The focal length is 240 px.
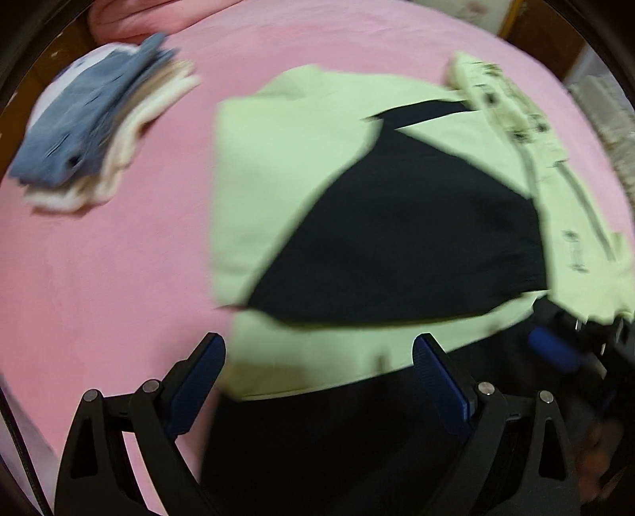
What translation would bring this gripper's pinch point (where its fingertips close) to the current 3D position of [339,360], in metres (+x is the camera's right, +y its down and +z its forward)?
(0.014, 0.021, 0.011)

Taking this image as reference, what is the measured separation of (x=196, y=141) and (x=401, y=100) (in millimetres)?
220

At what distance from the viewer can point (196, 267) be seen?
0.173 meters

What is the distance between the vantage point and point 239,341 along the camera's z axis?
14.4cm

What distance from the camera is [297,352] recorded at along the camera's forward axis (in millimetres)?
143

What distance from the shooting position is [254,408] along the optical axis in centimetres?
13.4

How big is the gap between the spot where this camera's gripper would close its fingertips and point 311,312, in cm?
1.9

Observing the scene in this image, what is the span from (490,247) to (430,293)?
0.071 m

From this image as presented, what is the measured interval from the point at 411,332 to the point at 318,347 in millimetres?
60

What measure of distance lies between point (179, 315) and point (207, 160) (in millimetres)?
145

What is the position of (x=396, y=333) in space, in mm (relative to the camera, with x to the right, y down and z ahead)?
(51, 41, 146)

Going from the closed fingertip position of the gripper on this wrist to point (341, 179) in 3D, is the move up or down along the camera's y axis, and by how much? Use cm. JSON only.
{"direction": "up", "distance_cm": 9.8}

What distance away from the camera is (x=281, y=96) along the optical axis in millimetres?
185

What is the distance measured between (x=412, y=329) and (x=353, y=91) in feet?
0.736

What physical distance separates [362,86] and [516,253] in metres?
0.223

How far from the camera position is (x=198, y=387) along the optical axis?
3.10 inches

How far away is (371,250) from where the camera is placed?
0.508 ft

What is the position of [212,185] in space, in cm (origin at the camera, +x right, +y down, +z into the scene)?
(-9.0, -7.2, 19.1)

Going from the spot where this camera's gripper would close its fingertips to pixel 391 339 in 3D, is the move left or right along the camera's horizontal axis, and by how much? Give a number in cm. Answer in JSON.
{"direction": "right", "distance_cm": 4.7}

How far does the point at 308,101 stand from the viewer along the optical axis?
18.2 centimetres

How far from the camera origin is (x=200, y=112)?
22.3cm

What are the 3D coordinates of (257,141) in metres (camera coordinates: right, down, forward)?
(-0.047, -0.101, 0.172)
